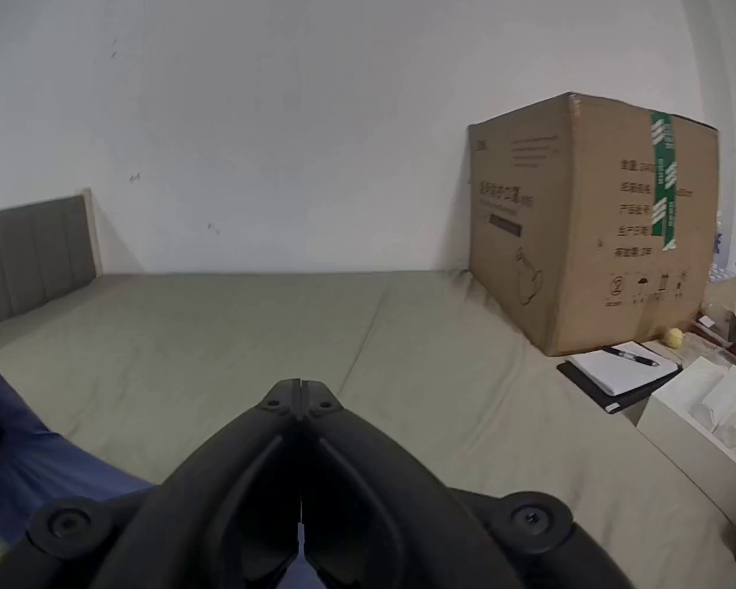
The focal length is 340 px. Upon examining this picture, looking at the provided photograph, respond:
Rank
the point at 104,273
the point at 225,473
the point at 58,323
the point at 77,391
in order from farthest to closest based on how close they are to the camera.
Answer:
1. the point at 104,273
2. the point at 58,323
3. the point at 77,391
4. the point at 225,473

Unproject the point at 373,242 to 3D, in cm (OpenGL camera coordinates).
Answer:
(2.3, 18.0, -117.2)

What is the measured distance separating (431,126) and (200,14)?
96.1 centimetres

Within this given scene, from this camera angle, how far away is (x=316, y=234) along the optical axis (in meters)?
1.150

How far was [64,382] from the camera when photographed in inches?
17.84

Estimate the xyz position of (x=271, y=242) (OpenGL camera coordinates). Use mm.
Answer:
(-341, 185, -1150)

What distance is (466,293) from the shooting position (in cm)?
97.3

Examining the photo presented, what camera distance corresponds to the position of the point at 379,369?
612 millimetres

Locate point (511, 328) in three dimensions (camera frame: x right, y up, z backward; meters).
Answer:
(0.343, -0.086, -0.765)

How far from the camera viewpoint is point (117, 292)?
943 millimetres

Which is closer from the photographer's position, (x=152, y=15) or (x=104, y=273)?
(x=152, y=15)

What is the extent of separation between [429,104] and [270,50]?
23.07 inches

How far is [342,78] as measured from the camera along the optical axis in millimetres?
963

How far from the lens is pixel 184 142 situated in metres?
0.999

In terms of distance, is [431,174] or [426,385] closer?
[426,385]

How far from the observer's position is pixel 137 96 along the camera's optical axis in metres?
0.910

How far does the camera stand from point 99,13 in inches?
28.86

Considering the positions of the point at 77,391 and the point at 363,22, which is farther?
the point at 363,22

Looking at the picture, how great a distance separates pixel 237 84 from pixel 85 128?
2.424 ft

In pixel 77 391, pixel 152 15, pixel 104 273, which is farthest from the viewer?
pixel 104 273

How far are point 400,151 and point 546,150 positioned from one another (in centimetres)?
57.5

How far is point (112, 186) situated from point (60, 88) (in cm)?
59.5

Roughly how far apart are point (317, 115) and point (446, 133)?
0.449 meters
